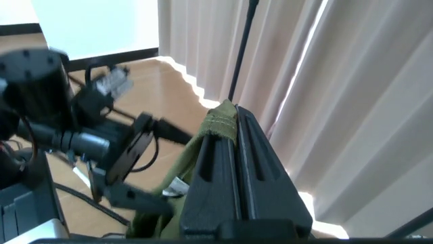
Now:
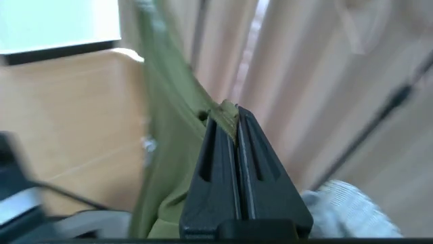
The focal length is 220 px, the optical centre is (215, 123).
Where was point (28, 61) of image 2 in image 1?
[78, 68]
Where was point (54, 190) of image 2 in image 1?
[91, 198]
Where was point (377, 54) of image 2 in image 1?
out of view
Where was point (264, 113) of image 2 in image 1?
[315, 133]
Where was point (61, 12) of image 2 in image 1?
[110, 22]
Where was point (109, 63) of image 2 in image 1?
[151, 70]
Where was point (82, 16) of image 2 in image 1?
[128, 25]
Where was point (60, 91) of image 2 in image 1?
hidden
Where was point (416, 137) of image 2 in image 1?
out of view
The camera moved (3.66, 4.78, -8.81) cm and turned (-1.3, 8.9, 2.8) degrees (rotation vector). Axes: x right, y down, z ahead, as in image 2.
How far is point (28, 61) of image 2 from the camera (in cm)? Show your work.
In image 1: (78, 68)
Lens distortion: small
Corrected for the turn = (78, 68) rotated by (1.3, -8.9, -2.8) degrees = (21, 64)
Parallax in x = 21 − 28 = -7 px, too small to triangulate
Estimated depth ≈ 160.2 cm
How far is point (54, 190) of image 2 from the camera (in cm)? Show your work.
In image 1: (91, 198)
Lens distortion: small
Corrected for the turn = (91, 198) rotated by (1.3, -8.9, -2.8) degrees = (47, 208)
Parallax in y = 208 − 190 = 18 px
Pixels from centre = 208 − 123 = 85 px
Depth = (focal length × move down − pixels from centre × move ahead) / parallax = (220 × 4.78 − 85 × (-8.81)) / 18 = (1051.6 − (-748.85)) / 18 = 1800.45 / 18 = 100.0 cm
